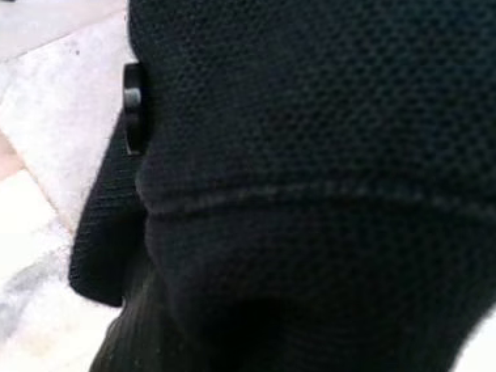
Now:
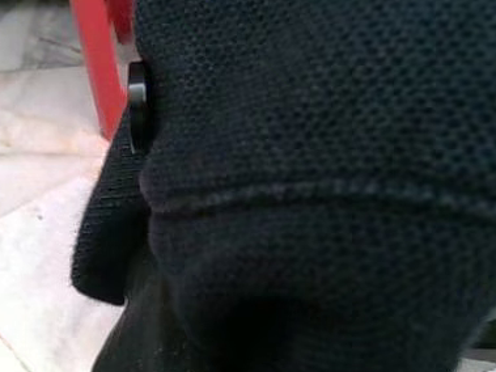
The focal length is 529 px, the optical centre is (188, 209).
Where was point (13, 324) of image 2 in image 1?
[42, 158]
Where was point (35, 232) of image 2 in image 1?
[71, 67]
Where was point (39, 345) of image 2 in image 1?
[66, 182]
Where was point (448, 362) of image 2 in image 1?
on the gripper
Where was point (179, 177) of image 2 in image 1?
on the gripper
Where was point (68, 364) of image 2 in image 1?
hidden
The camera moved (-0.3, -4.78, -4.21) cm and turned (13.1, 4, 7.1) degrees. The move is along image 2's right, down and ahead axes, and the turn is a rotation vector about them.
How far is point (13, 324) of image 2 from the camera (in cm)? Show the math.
Match in image 1: (42, 158)
Lens distortion: small
Corrected for the turn = (42, 158) rotated by (-13.1, -4, -7.1) degrees = (2, 301)
Parallax in y = 301 − 324 = -23 px
Pixels from centre = 301 − 209 = 92 px
Depth = (focal length × move down − pixels from centre × move ahead) / parallax = (529 × (-4.78) − 92 × (-4.21)) / (-23) = (-2528.62 − (-387.32)) / (-23) = -2141.3 / (-23) = 93.1 cm
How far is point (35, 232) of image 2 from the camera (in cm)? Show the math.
Match in image 1: (71, 67)
Lens distortion: small
Corrected for the turn = (71, 67) rotated by (-13.1, -4, -7.1) degrees = (27, 207)
Parallax in y = 207 − 232 = -25 px
Pixels from centre = 207 − 209 = -2 px
Depth = (focal length × move down − pixels from centre × move ahead) / parallax = (529 × (-4.78) − (-2) × (-4.21)) / (-25) = (-2528.62 − 8.42) / (-25) = -2537.04 / (-25) = 101.5 cm
